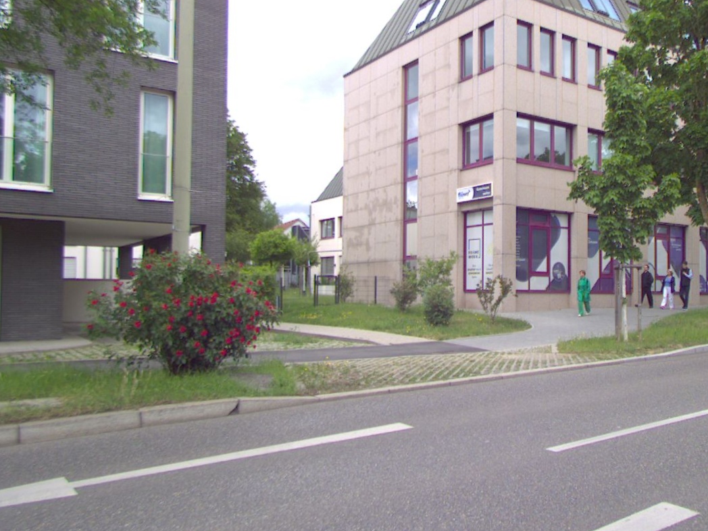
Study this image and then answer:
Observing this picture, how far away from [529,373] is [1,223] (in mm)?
13432

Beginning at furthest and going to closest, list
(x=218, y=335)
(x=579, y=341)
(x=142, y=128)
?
(x=142, y=128) → (x=579, y=341) → (x=218, y=335)

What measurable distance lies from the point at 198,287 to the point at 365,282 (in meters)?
22.8

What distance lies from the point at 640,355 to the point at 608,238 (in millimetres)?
3600

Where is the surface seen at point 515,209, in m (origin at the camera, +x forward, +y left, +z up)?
(23.09, -5.67, 1.91)

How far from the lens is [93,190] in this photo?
1678 centimetres

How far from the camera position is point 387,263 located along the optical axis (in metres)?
29.8

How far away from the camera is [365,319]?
21.2 metres

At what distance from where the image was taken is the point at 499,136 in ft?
76.2

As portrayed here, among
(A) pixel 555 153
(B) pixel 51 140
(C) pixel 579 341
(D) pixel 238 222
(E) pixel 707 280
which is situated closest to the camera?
(C) pixel 579 341

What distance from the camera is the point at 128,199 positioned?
17105 mm

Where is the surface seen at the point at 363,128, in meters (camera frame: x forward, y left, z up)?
(31.97, -0.51, 6.25)

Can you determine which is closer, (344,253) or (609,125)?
(609,125)

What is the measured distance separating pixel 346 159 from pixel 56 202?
1871 centimetres

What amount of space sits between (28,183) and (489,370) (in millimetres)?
11908

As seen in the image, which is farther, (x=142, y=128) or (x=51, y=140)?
(x=142, y=128)

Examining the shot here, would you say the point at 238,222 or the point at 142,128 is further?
the point at 238,222

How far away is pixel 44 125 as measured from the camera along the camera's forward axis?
16.5m

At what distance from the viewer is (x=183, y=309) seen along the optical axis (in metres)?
8.34

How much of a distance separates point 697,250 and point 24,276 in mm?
25632

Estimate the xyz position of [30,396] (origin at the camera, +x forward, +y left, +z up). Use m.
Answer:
(7.67, 3.43, -1.36)

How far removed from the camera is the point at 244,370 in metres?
9.25

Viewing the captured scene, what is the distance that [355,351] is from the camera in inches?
533
